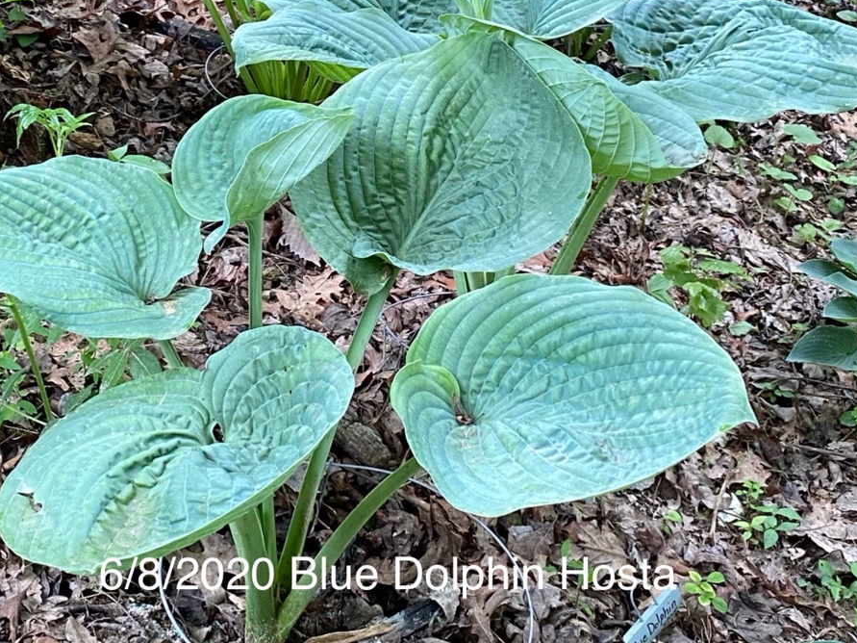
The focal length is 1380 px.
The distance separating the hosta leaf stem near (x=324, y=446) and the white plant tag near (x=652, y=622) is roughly 34 cm.
